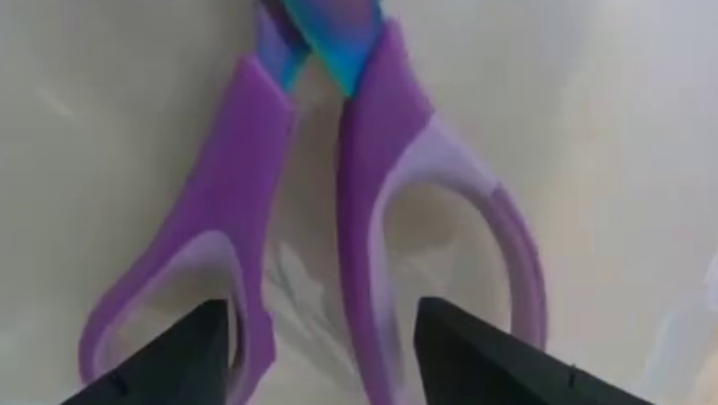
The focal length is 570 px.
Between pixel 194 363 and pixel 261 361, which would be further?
pixel 261 361

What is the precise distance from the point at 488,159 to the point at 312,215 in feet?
0.129

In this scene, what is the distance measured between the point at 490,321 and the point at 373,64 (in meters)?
0.065

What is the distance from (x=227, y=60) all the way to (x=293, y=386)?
71mm

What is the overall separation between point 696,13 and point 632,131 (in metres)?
0.026

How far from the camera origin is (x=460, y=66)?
117 mm

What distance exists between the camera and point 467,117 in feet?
0.396

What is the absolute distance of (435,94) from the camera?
11.7cm

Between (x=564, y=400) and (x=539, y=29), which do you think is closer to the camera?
(x=564, y=400)

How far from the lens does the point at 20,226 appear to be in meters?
0.099

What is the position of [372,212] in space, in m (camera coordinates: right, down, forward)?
(0.002, 0.002, 0.107)

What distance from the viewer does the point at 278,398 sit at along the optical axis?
0.126 meters

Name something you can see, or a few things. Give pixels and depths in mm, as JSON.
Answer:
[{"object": "purple-handled scissors", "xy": [377, 132], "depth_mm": 103}]

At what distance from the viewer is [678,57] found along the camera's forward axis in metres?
0.132

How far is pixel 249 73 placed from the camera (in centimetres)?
9.7

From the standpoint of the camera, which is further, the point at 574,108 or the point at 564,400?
the point at 574,108

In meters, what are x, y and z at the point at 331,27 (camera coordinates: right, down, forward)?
(-0.005, -0.029, 0.097)

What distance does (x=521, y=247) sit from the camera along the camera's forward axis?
12.1 cm
